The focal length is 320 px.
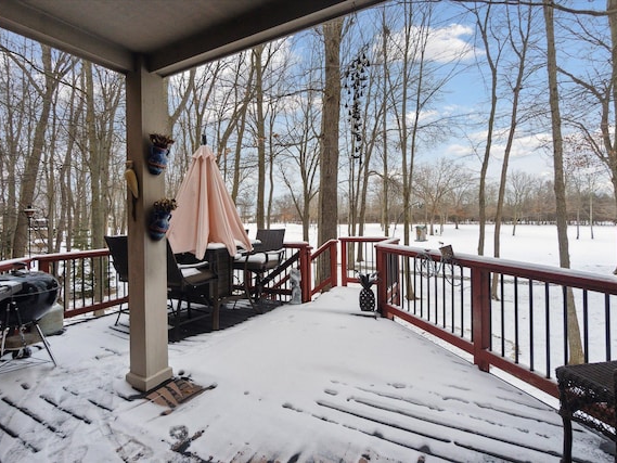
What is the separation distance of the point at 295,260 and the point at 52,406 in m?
3.65

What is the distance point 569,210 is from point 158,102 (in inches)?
1373

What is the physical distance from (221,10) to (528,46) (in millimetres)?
10972

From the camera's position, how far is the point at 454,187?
66.1 ft

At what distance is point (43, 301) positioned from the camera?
2792 mm

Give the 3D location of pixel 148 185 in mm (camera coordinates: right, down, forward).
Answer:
(-1231, -348, 2399)

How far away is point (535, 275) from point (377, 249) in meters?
2.36

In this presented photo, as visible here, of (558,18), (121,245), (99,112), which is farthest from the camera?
(99,112)

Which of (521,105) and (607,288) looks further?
(521,105)

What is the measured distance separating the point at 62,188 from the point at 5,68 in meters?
5.13

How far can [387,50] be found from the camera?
1147cm

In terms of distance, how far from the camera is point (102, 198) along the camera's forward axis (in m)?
10.3

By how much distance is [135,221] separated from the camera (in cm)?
241

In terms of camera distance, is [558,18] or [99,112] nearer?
[558,18]

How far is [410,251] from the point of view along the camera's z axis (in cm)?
395

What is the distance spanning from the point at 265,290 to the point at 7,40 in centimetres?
838

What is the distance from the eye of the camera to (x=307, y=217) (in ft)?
48.7

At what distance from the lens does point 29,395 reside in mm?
2304

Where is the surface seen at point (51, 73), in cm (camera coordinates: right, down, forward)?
(-626, -385, 753)

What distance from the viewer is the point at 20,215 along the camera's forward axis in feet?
28.1

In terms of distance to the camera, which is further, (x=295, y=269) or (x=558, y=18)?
(x=558, y=18)

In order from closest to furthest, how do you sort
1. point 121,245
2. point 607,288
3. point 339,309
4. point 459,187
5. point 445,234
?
point 607,288, point 121,245, point 339,309, point 459,187, point 445,234

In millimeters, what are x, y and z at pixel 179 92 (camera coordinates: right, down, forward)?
(-4798, -5144, 11668)
